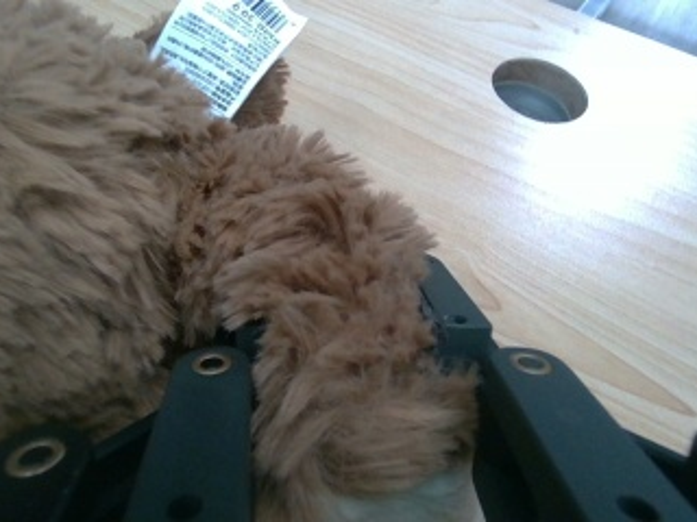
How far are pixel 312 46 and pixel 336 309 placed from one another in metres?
0.218

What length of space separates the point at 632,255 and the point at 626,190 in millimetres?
37

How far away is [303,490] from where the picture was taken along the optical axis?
0.066 meters

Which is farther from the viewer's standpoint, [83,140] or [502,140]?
[502,140]

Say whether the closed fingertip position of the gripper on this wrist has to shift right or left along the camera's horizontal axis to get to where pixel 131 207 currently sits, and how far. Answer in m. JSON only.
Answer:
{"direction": "left", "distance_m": 0.034}

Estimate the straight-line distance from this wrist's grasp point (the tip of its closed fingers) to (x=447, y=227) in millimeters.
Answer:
104

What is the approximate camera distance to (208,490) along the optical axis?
0.047 meters

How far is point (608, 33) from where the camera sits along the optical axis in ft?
0.979

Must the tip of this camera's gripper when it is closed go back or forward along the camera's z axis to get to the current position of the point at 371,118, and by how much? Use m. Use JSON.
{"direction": "forward", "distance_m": 0.119}

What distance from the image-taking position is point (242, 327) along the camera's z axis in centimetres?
7.4

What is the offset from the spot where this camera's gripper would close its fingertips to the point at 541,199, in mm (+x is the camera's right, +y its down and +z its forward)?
(88, -34, 108)

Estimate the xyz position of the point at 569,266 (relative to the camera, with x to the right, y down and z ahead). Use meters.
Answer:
(0.090, 0.002, 0.204)

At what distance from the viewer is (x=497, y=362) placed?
74 millimetres

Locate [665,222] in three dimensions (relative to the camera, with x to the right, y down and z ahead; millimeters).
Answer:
(140, -17, 225)

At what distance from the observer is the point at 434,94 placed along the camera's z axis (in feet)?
0.811

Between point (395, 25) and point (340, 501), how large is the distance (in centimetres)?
26.9

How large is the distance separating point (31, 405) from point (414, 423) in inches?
2.25

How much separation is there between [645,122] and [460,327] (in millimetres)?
241

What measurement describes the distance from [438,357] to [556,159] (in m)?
0.189

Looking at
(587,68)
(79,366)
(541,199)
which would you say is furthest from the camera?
(587,68)

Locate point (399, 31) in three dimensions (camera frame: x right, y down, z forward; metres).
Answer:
(0.028, -0.130, 0.272)

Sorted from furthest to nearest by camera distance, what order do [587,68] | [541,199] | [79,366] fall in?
[587,68]
[541,199]
[79,366]

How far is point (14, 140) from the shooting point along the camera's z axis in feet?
0.222

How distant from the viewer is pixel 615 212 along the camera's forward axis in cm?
22.3

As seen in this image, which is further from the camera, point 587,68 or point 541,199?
point 587,68

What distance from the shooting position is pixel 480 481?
74 millimetres

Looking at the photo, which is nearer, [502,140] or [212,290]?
[212,290]
